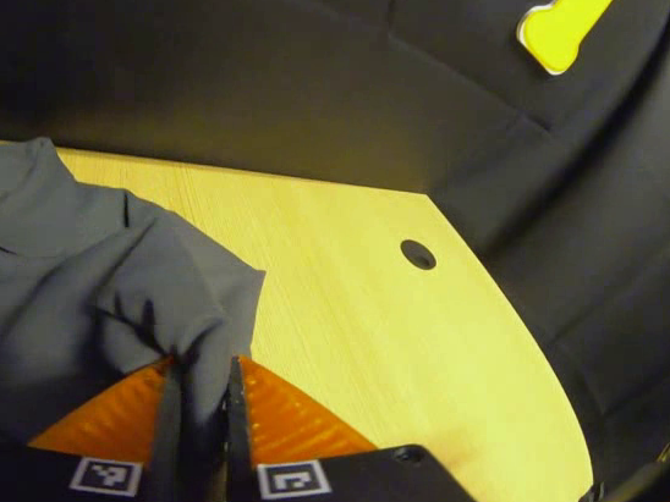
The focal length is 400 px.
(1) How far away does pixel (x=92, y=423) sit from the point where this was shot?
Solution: Approx. 8.5cm
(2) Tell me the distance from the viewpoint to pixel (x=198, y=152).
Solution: Approx. 34.2cm
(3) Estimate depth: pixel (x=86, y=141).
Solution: Approx. 28.1cm
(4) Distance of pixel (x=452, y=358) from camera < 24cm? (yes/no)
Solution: No
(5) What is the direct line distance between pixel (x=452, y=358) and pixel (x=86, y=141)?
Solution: Approx. 40.2cm
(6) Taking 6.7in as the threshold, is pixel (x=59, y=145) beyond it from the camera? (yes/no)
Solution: Yes
